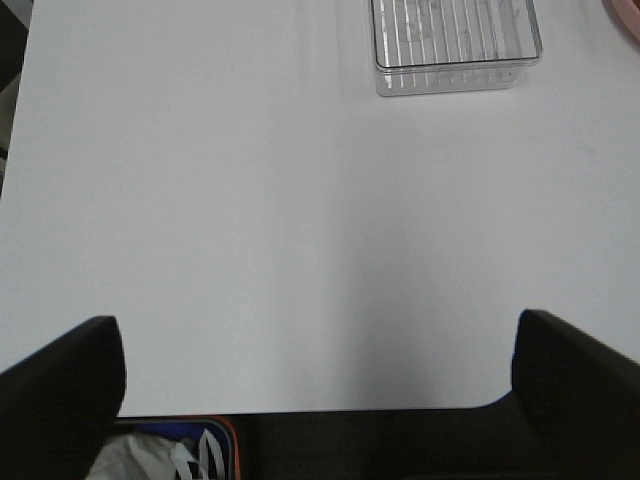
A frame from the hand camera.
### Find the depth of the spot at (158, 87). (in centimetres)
about 45.0 cm

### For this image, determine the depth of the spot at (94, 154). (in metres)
about 0.433 m

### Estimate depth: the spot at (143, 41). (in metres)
about 0.465 m

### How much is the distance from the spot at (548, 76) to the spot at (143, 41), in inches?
about 14.5 in

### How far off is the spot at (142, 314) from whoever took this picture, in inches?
about 15.3 in

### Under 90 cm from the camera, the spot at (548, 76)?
yes

